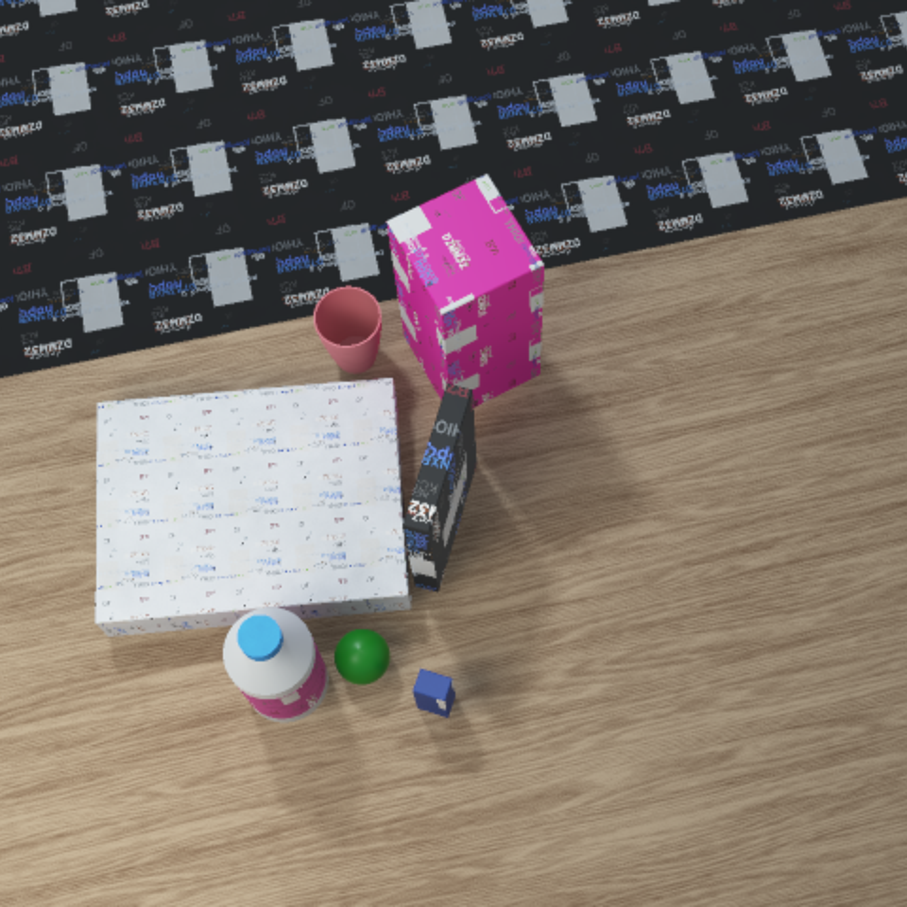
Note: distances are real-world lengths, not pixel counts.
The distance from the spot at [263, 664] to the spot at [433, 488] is 17 cm.
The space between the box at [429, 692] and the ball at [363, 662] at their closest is 3 cm.
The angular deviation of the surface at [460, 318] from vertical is 0°.
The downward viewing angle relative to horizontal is 69°.
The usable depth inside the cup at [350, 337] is 7 cm.
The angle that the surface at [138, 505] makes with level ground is 0°.
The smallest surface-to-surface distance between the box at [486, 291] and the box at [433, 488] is 3 cm.
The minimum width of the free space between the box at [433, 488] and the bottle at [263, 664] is 9 cm.
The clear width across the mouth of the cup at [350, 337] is 5 cm.
